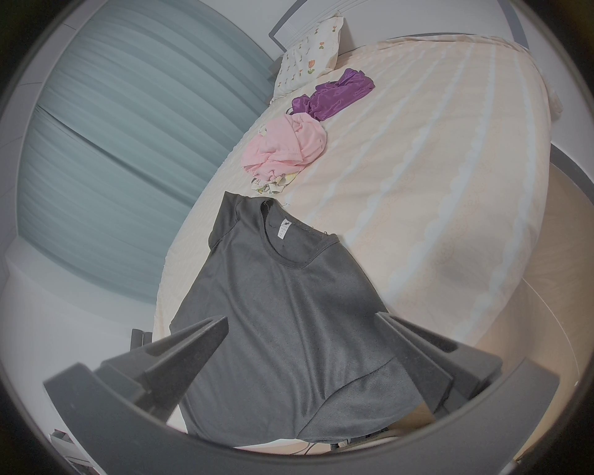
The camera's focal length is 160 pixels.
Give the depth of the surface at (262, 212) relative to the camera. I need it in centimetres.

about 31.5 cm

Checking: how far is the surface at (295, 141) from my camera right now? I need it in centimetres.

about 27.1 cm

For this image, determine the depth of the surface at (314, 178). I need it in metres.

about 0.276 m

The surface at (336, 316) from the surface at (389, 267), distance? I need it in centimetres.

about 7.3 cm

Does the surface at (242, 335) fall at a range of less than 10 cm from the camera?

nope

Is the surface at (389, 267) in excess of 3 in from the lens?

yep

